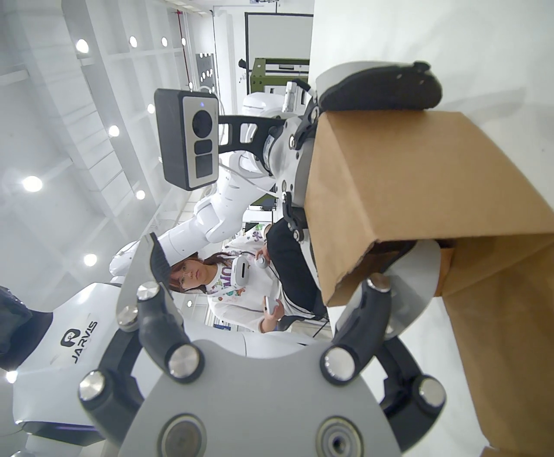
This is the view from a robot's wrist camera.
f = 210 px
the spot at (454, 320) vs the spot at (103, 235) nearer camera: The spot at (454, 320).
camera depth of the spot at (96, 67): 12.1 feet.
depth reading for the spot at (151, 162): 16.7 feet.
measured depth of the spot at (107, 74): 12.4 feet.
the spot at (297, 342) observed depth: 1.7 feet.
